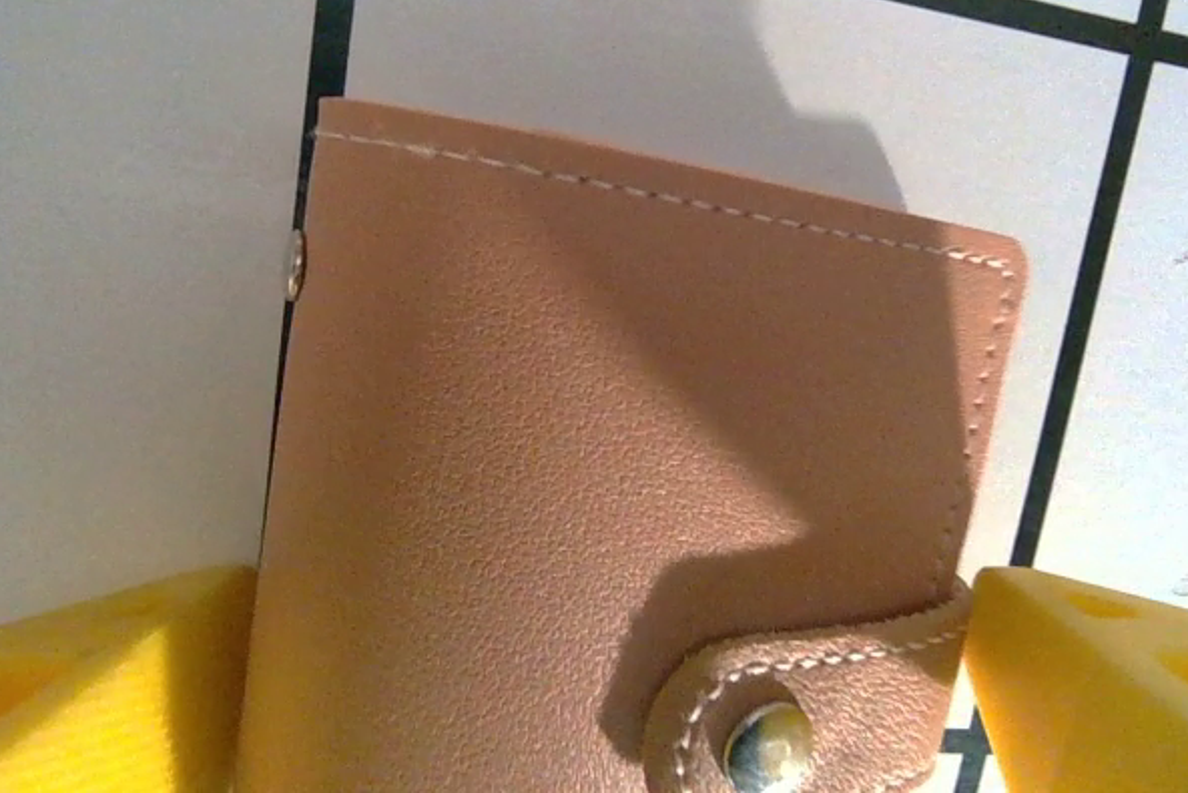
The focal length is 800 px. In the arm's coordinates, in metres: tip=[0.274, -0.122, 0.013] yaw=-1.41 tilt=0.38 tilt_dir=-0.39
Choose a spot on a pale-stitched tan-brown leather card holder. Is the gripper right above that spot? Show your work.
Pale-stitched tan-brown leather card holder: pixel (605, 492)
Spot straight below the gripper: (612, 604)
Offset right in the picture ≈ -0.005 m
Offset up in the picture ≈ 0.021 m
Picture right, in the arm's axes = (cos(yaw), sin(yaw)) = (cos(-1.41), sin(-1.41)) = (0.160, -0.987)
Picture up, in the arm's axes = (-sin(yaw), cos(yaw)) = (0.987, 0.160)
Move = offset right * picture right + offset up * picture up = -0.005 * (0.160, -0.987) + 0.021 * (0.987, 0.160) = (0.020, 0.008) m
New position = tip + move = (0.274, -0.122) + (0.020, 0.008) = (0.294, -0.114) m
Length of the move = sqrt(0.020^2 + 0.008^2) = 0.022 m
Lined up (within 0.02 m)? 0.022 >= 0.02, so no
